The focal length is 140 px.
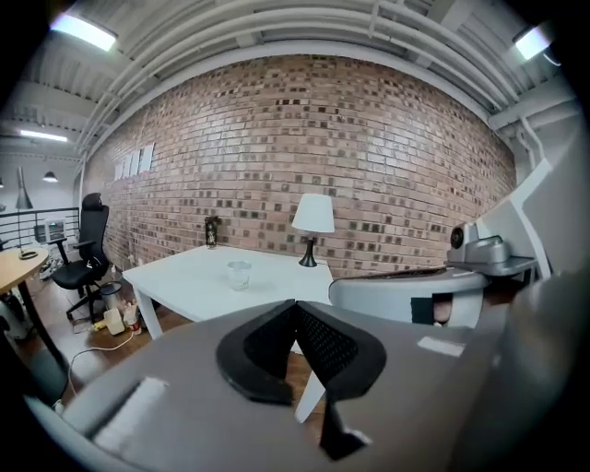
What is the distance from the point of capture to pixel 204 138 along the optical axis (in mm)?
832

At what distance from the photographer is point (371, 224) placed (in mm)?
794

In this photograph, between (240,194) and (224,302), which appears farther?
(240,194)

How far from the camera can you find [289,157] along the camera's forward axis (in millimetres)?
794

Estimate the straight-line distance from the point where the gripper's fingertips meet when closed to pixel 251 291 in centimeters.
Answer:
39.3

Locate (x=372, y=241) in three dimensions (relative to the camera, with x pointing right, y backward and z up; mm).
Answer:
(492, -805, -49)

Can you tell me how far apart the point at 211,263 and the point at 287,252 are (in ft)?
1.448

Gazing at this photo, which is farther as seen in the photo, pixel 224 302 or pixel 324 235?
pixel 324 235

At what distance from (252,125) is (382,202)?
997 mm

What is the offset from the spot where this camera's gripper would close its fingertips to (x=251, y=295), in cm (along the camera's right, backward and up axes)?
(-14.9, -31.1, -14.7)

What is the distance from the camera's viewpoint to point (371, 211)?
784 mm

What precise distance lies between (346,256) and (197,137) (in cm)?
141.7

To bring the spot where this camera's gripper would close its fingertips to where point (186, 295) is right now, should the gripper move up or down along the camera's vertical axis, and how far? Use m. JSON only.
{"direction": "down", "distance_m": 0.136}

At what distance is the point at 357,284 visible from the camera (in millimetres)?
83

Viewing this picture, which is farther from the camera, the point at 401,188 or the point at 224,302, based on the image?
the point at 401,188

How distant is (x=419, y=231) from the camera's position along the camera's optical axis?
0.761 m

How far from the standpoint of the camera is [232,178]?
848 mm

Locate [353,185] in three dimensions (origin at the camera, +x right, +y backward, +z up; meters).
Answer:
(0.356, -0.777, 0.293)

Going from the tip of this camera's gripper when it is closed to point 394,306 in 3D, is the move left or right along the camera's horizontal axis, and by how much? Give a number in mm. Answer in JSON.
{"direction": "right", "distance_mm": 50}

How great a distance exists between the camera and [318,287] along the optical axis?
52.3cm

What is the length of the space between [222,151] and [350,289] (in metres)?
1.112

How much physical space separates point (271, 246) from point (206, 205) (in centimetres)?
56.0

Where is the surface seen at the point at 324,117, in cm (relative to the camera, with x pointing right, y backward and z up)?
(19.8, -73.7, 76.2)

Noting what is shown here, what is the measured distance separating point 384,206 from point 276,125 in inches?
34.44

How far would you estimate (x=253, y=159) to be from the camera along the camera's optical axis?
81.9 cm
